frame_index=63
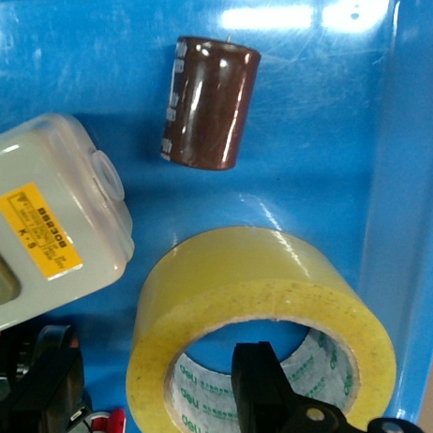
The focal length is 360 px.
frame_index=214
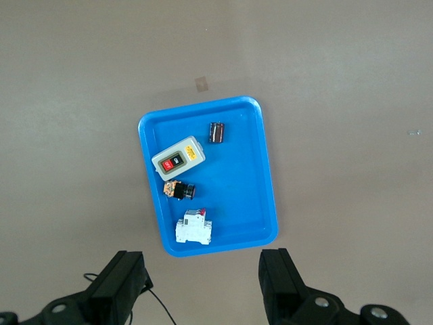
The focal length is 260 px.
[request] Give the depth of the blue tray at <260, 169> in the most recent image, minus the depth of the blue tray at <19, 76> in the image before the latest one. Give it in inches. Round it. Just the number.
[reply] 17
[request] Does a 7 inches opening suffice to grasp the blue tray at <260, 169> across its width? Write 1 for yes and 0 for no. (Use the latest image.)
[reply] 0
